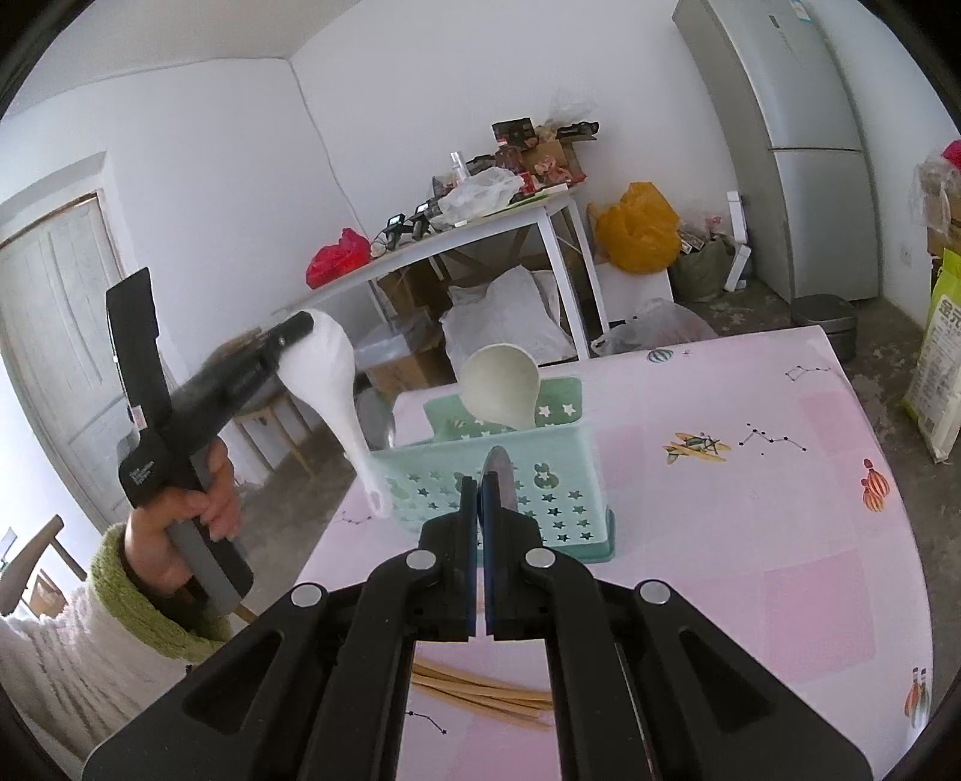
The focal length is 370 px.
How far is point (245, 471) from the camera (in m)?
1.707
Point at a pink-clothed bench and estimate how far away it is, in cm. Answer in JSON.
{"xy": [751, 540], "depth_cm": 21.5}
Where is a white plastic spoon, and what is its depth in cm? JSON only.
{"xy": [325, 366], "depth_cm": 27.6}
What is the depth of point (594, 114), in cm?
150.5
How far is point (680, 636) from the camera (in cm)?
5.4
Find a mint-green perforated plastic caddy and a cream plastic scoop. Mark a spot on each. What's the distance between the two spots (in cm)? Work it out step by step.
Mint-green perforated plastic caddy: pixel (558, 487), depth ≈ 23.5 cm
Cream plastic scoop: pixel (501, 384), depth ≈ 25.6 cm
Gap in the image plane ≈ 7.8 cm
Depth gap = 25.6 - 23.5 = 2.1 cm
Distance = sqrt(gap in the image plane^2 + depth gap^2) = sqrt(7.8^2 + 2.1^2) = 8.1 cm
